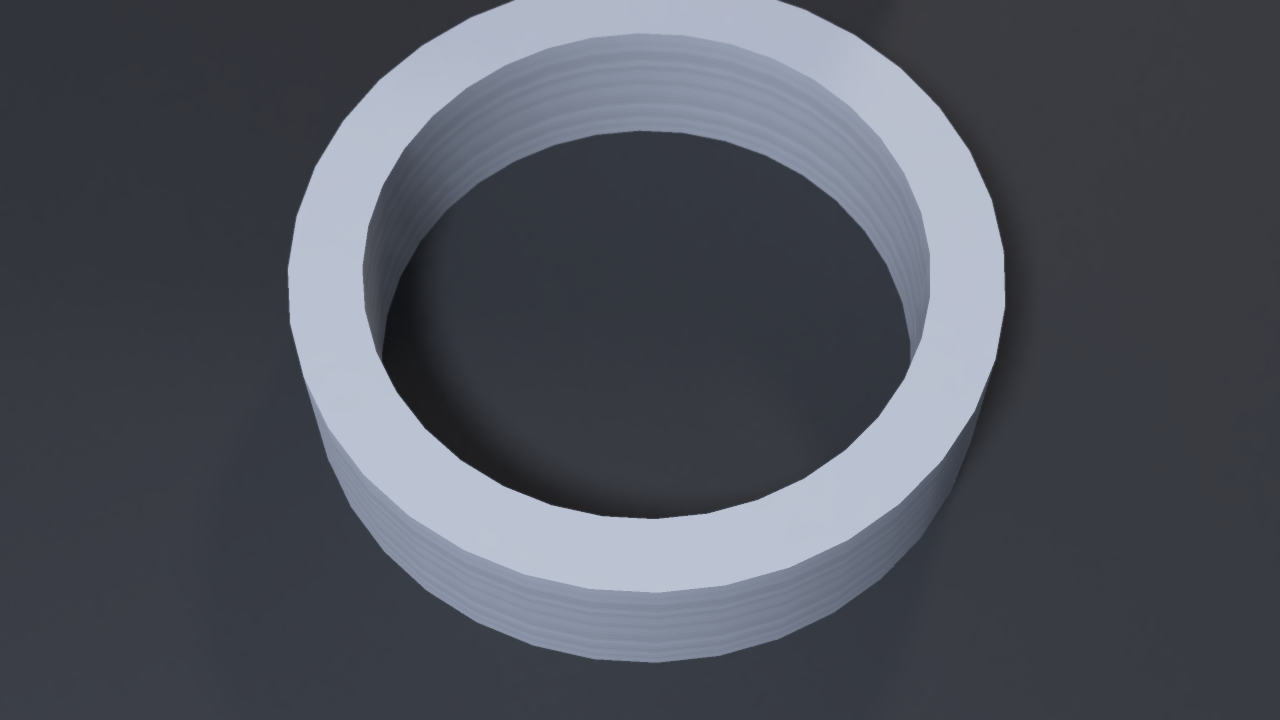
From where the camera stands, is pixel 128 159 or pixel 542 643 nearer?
pixel 542 643

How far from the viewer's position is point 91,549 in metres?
0.289

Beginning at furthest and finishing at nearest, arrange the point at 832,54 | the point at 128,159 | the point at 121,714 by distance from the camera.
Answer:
the point at 128,159
the point at 832,54
the point at 121,714

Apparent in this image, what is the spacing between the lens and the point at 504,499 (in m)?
0.266

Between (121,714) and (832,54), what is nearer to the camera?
(121,714)

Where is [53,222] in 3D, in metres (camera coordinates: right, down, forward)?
(-0.087, -0.020, 0.315)

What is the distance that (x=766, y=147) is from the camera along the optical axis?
0.319m

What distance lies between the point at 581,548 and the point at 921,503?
0.151 ft

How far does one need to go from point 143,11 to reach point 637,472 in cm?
11.2

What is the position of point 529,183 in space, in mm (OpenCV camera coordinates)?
(-17, -27, 318)

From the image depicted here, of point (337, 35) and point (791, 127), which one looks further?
point (337, 35)

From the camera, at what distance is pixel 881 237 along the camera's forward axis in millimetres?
308

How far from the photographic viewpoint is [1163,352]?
0.304 m

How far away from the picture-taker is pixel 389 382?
274mm

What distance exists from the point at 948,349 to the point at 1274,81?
0.087 m

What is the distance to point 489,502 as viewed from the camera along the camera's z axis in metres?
0.266

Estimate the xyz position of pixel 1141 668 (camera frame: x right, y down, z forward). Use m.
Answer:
(0.066, 0.041, 0.281)

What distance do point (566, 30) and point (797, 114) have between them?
0.117 ft

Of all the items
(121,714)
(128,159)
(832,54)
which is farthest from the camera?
(128,159)

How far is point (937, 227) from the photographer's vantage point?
0.286 meters

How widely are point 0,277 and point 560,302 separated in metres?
0.082

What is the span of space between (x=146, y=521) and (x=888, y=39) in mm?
135

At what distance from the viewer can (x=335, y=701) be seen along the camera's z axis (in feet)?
0.914
